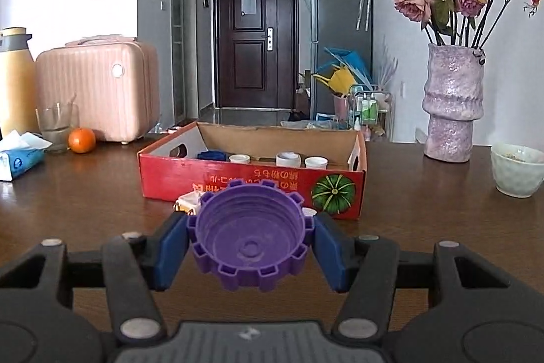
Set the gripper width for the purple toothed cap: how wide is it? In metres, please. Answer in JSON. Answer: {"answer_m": 0.042}
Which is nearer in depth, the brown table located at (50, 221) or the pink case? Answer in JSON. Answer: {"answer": "brown table"}
